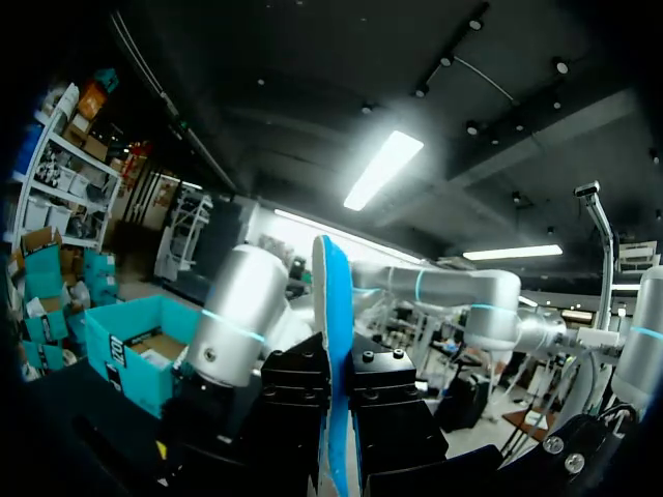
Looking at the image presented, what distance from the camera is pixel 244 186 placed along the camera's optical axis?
398.1 centimetres

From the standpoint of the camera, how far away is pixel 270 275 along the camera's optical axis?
28.2 centimetres

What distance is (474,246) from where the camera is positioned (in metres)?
3.99

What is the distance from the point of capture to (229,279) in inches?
10.13

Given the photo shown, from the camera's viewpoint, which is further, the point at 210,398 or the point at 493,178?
the point at 493,178

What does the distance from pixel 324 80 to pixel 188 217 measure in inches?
136.06

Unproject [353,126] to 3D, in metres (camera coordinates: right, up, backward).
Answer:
(0.179, 1.440, -2.166)

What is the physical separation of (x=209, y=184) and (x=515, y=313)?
16.329ft

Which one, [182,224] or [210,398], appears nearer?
[210,398]

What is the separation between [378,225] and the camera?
4289mm

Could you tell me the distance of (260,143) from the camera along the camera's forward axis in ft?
9.56

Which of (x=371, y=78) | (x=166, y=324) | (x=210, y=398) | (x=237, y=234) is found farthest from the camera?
(x=237, y=234)

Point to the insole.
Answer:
[328,299]

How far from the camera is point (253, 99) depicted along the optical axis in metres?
2.01

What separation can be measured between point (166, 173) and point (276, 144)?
2.52 metres

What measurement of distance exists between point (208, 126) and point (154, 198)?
6.759 ft

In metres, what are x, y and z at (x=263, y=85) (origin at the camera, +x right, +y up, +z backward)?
(-0.821, 1.872, -1.781)

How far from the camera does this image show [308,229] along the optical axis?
14.996 feet
